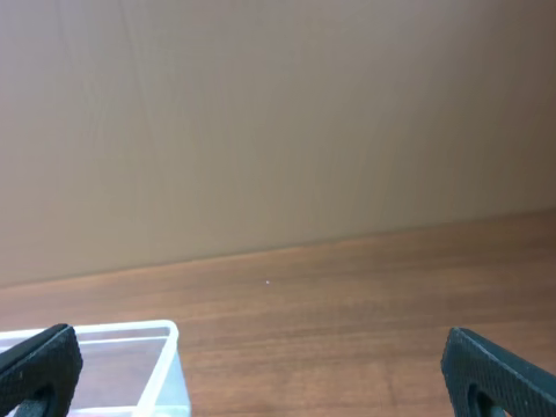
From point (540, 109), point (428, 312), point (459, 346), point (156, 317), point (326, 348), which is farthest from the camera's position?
point (540, 109)

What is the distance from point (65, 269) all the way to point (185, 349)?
37.9 cm

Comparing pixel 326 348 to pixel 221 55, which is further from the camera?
pixel 221 55

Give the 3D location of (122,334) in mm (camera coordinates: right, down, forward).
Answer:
(-150, 121, 354)

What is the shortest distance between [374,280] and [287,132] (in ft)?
0.853

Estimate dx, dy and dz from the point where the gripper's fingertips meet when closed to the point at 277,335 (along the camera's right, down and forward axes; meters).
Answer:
(0.003, 0.119, 0.361)

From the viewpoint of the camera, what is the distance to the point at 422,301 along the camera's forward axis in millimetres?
472

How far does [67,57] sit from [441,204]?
0.641 m

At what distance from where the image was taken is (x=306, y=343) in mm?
435

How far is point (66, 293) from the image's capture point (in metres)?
0.640

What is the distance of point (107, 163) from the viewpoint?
616 mm

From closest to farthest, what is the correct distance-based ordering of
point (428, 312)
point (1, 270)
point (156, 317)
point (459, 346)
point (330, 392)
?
point (459, 346)
point (330, 392)
point (428, 312)
point (156, 317)
point (1, 270)

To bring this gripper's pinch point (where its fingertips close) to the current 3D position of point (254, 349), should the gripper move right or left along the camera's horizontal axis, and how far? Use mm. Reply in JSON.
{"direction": "left", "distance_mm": 24}

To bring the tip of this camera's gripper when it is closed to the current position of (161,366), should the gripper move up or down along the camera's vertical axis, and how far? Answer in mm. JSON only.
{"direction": "down", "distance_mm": 95}

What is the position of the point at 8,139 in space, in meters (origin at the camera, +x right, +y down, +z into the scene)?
(-0.448, -0.115, 0.601)

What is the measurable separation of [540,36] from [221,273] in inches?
23.21

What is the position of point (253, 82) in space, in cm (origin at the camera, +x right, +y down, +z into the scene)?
(-3.8, -19.1, 56.8)

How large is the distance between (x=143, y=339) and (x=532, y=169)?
629 mm

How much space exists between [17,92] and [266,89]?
394 millimetres

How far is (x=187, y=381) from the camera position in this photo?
40.7cm

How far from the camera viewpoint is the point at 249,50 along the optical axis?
0.551 m

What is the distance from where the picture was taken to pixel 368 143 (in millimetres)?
603

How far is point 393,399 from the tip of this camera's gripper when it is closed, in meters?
0.311

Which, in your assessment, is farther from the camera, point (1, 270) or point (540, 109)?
point (1, 270)

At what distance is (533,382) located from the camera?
6.7 cm

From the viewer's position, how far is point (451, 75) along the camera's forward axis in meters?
0.564

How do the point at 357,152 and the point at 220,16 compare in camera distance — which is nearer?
the point at 220,16
